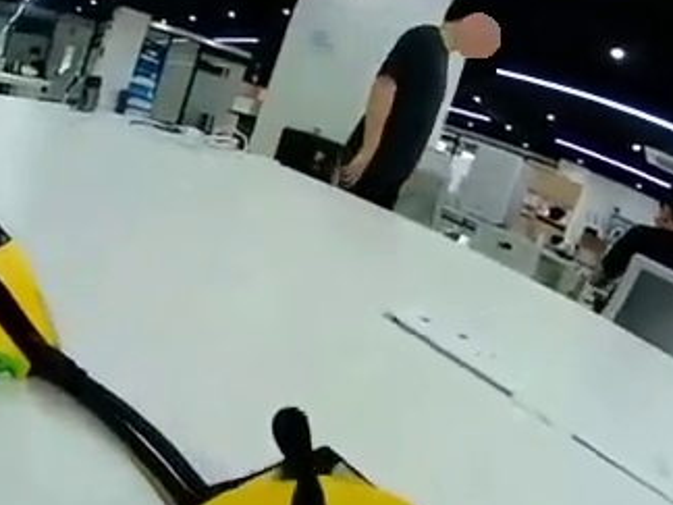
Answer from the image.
Tell me the distance from the viewpoint to the surface at (356, 422).
Roughly 0.19 meters

am i right that the surface at (445, 161) is further from camera than the surface at (516, 102)
No

Is the distance from the camera to the surface at (607, 140) smaller than the distance from the camera to the surface at (485, 281)?
No

Camera-wise, the surface at (125, 279) or the surface at (67, 80), which is closer?
The surface at (125, 279)

How far do you reckon the surface at (67, 80) is from the surface at (516, 102)?
Roughly 5.98 meters

Using depth, how far is the surface at (445, 161) from the surface at (607, 140)?
Roughly 4.01 meters

Not the pixel distance, the real one: how far is the surface at (356, 422) from the surface at (485, 281)?
Roughly 0.47 meters

